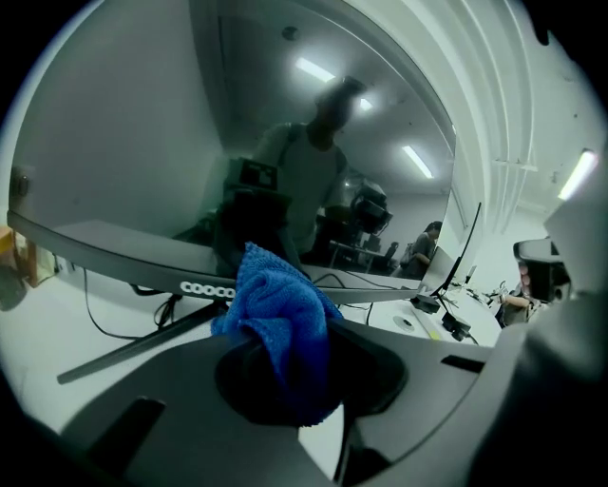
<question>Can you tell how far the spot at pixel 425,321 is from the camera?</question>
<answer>around 327 millimeters</answer>
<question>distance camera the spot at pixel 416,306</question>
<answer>around 354 millimeters</answer>
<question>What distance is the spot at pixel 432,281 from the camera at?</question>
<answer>around 619 millimeters</answer>
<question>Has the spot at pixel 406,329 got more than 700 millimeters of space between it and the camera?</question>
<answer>no</answer>
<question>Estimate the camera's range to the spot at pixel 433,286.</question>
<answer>around 672 millimeters</answer>
